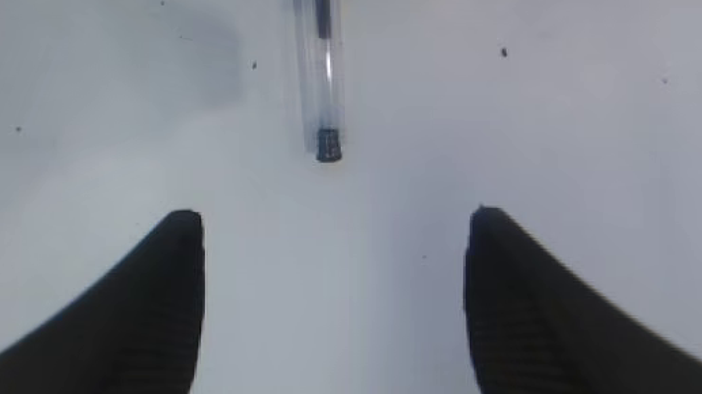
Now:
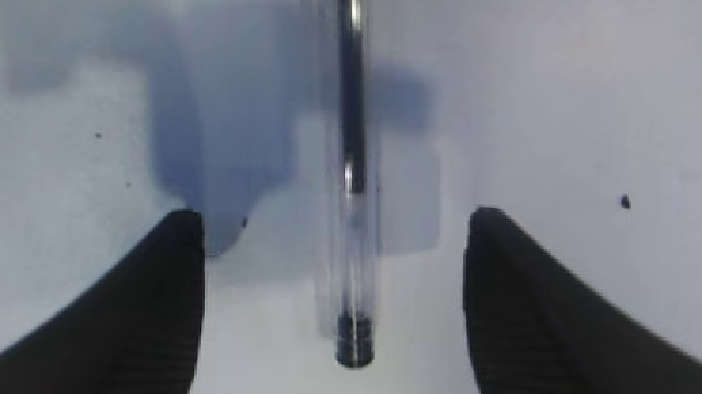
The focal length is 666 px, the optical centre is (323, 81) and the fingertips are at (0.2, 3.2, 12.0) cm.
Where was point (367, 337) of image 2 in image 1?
[336, 140]
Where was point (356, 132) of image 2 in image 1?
out of view
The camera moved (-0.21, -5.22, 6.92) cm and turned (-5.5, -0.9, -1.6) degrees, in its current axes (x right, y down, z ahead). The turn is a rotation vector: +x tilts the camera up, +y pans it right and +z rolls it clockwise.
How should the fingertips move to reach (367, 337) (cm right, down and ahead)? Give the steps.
In image 1: (336, 140)
Lens distortion: small
Without the rotation = (336, 140) rotated by (5.5, 0.9, 1.6) degrees = (346, 76)
Disparity in y = 76 − 337 = -261 px
Pixels from centre = 76 − 81 = -5 px
Depth = (focal length × move down − pixels from centre × move ahead) ÷ disparity = (666 × (-5.22) − (-5) × 6.92) ÷ (-261) = (-3476.52 − (-34.6)) ÷ (-261) = -3441.92 ÷ (-261) = 13.2 cm
Right of the camera = (x − centre x) × depth ÷ focal length = (367 − 323) × 13.2 ÷ 666 = 0.9 cm
Down from the camera = (y − centre y) × depth ÷ focal length = (337 − 81) × 13.2 ÷ 666 = 5.1 cm
Offset = (right, down, depth) − fingertips = (0.9, 5.1, 13.2) − (0.2, 3.2, 12.0) = (0.7, 1.9, 1.2) cm
Between the fingers? no
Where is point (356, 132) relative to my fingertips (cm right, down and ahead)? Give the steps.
In image 1: out of view, so can't triangulate
Depth ≈ 12.2 cm
Right of the camera = (x − centre x) × depth ÷ focal length = (356 − 323) × 12.2 ÷ 666 = 0.6 cm
Down from the camera = (y − centre y) × depth ÷ focal length = (132 − 81) × 12.2 ÷ 666 = 0.9 cm
Offset = (right, down, depth) − fingertips = (0.6, 0.9, 12.2) − (0.2, 3.2, 12.0) = (0.4, -2.3, 0.2) cm
Between the fingers? no
